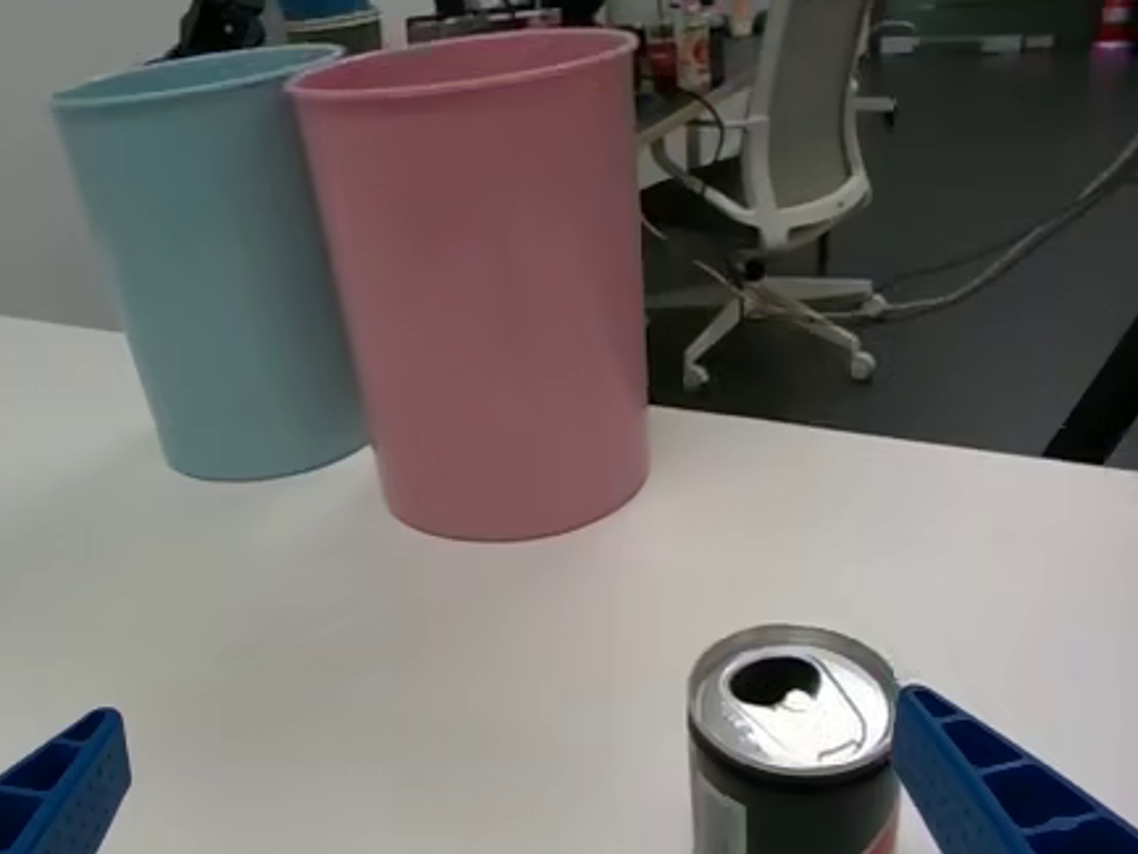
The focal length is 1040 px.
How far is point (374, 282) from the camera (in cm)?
46.5
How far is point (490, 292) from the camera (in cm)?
45.3
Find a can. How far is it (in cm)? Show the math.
Position in the image: (795, 831)
Edge pixels: (692, 840), (897, 835)
Apparent span = sqrt((897 - 692)^2 + (840 - 835)^2) = 205 px
Physical span ≈ 5.0 cm
Depth = focal length * physical span / apparent span = 1040 * 5.0 / 205 = 25.4 cm
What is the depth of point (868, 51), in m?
6.63
